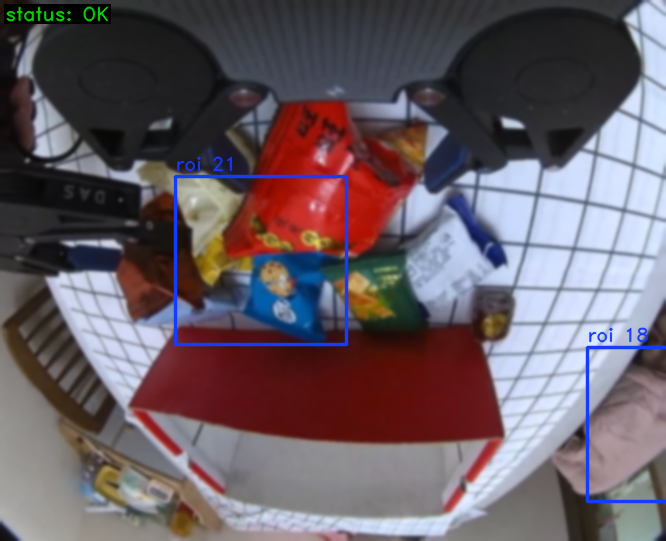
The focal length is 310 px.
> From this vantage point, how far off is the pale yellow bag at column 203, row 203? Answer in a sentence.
It's 16.6 centimeters away.
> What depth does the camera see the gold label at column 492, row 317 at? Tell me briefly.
Roughly 20.0 centimeters.
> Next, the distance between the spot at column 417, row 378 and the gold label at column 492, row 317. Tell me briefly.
roughly 6.9 centimeters
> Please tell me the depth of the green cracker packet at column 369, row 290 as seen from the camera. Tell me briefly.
Approximately 19.2 centimeters.
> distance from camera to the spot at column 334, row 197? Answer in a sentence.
The camera is 12.5 centimeters from the spot at column 334, row 197.
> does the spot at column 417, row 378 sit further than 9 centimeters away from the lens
Yep.
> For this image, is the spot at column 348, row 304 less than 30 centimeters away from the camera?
Yep.
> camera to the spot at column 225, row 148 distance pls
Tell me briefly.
Roughly 10.9 centimeters.
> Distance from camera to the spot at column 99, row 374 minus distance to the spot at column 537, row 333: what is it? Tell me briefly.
15.3 centimeters farther.
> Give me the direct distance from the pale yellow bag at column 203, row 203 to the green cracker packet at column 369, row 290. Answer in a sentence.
I'd say 11.3 centimeters.
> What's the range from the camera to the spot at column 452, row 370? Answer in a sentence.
The depth is 19.9 centimeters.
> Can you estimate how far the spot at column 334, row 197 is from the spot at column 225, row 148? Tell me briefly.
4.8 centimeters or so.
